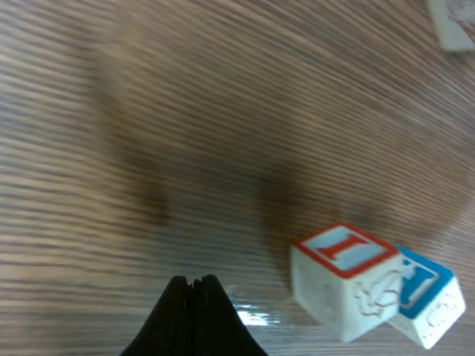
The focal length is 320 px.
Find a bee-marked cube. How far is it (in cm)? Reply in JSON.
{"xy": [346, 265], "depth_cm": 11.9}
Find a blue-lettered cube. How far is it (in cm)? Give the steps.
Pixel: (431, 301)
Edges: (403, 334), (438, 264)
Size in the image = √((438 - 403)² + (334 - 264)²) = 78 px
Actual size ≈ 3.6 cm
Depth = focal length · actual size / size in the image = 320 · 3.6 / 78 = 14.8 cm
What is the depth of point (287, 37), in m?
0.109
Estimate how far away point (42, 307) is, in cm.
10.3
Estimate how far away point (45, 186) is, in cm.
9.3
